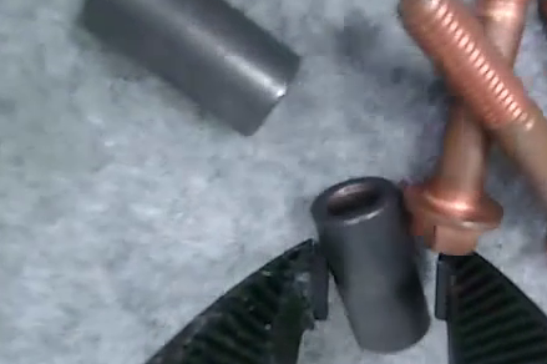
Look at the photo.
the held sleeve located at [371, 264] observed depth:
123 mm
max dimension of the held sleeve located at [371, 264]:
43 mm
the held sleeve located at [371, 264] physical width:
21 mm
